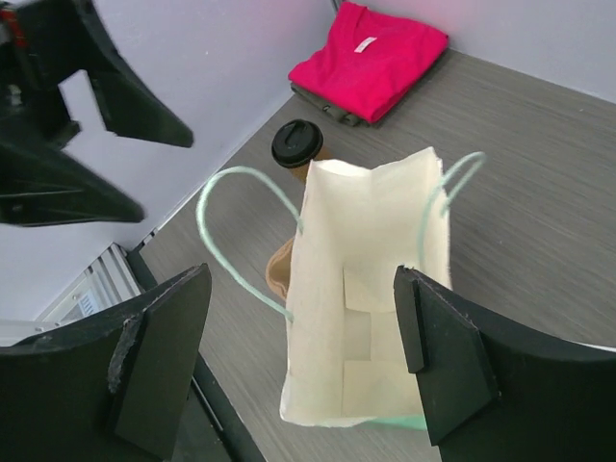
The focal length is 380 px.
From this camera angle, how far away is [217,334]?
24.53 inches

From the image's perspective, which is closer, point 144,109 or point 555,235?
point 144,109

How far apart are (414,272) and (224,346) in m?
0.530

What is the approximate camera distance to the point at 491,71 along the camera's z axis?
2.092ft

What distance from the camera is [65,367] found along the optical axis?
0.063m

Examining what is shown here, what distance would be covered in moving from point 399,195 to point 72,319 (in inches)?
29.45

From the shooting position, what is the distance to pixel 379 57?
677mm

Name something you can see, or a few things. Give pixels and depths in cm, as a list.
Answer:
- black lid [296, 143]: 59.3 cm

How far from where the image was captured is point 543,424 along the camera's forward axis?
6.2cm

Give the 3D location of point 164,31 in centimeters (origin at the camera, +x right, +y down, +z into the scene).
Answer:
(-24.9, -34.2, 64.1)

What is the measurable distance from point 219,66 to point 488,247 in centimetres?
58.9

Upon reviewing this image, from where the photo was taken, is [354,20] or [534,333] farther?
[354,20]

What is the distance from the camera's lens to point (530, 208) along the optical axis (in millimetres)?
515

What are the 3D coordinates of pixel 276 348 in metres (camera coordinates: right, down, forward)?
(-0.050, 0.180, 0.572)

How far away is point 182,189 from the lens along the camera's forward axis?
846 millimetres

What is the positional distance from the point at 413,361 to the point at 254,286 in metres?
0.525

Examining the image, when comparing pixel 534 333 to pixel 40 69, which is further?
pixel 40 69

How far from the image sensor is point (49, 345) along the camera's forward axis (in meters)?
0.069
